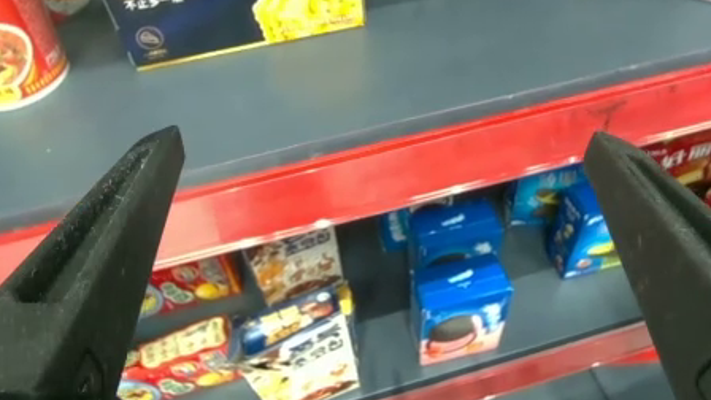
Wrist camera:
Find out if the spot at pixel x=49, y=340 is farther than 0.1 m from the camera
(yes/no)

no

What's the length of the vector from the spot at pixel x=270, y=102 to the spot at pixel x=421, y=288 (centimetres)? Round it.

29 cm

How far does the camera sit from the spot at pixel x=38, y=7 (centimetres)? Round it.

31 cm

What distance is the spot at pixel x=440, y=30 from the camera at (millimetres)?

350 mm

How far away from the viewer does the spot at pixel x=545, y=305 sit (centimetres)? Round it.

67 cm

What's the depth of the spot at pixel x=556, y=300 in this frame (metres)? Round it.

0.67 m

